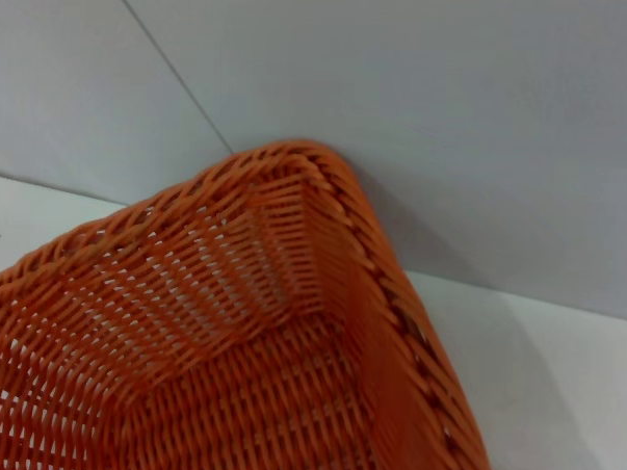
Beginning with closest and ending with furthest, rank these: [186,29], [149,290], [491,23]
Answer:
[491,23], [186,29], [149,290]

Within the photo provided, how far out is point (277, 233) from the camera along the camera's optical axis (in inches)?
11.94

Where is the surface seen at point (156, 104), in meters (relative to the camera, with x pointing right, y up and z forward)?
(-0.071, 0.059, 0.288)

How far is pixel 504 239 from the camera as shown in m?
0.256

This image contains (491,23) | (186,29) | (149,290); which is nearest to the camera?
(491,23)

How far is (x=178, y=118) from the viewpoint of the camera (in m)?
0.290

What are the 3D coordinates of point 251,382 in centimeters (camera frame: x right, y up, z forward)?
(-3.3, -7.8, 33.5)

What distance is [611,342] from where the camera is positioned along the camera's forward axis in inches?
10.82

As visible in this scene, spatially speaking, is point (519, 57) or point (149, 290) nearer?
point (519, 57)

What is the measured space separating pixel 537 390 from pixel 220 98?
0.607 feet

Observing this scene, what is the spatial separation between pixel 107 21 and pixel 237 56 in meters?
0.059

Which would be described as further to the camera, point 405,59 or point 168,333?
point 168,333

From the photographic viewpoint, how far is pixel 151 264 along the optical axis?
0.308 m

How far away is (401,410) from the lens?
0.234 m

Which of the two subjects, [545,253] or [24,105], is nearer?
[545,253]

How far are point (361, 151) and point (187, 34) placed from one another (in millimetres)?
77

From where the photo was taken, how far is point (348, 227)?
24.9 centimetres

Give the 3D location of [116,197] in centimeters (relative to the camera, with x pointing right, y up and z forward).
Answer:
(-13.6, 2.6, 44.1)

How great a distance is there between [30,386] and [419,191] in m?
0.213

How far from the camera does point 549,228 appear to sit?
0.768 feet

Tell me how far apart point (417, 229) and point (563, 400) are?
96 millimetres

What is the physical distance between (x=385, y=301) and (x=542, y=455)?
0.335 ft

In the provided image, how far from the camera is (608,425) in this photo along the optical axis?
10.23 inches
